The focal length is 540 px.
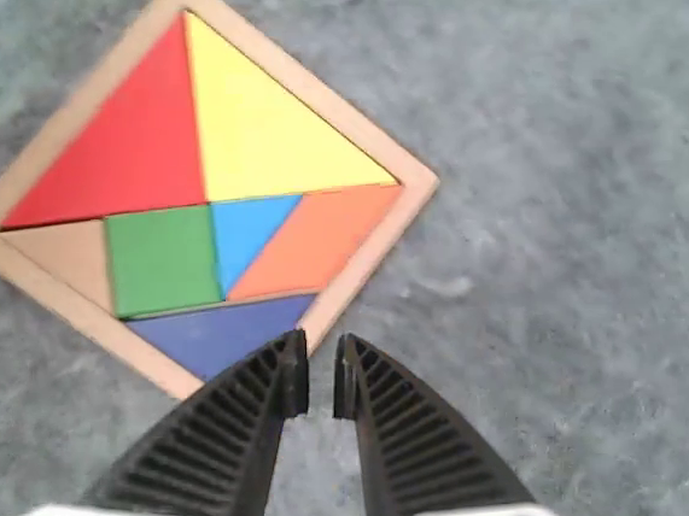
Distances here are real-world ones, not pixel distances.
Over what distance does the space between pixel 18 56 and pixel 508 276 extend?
20.3 centimetres

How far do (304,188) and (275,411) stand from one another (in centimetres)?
10.9

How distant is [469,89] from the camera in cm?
22.3

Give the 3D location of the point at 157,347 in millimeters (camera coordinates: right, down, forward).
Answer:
(-67, 32, 196)

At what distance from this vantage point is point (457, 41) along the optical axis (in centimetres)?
22.3

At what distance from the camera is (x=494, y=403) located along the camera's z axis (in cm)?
21.9

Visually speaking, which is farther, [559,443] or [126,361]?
[559,443]

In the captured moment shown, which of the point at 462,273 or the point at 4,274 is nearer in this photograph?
the point at 4,274

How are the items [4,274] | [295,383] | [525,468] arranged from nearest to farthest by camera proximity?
[295,383] → [4,274] → [525,468]

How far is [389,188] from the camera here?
207 millimetres

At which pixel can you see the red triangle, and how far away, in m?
[124,154], 0.195 m

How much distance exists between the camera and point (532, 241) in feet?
0.736

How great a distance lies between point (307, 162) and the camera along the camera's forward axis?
0.202 meters

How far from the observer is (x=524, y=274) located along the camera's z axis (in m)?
0.223

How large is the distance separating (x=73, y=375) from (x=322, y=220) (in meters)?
0.106

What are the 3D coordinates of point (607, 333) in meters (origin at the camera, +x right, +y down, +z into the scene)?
(0.110, 0.032, 0.227)

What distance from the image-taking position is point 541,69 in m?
0.228

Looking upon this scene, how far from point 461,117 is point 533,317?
8.7cm
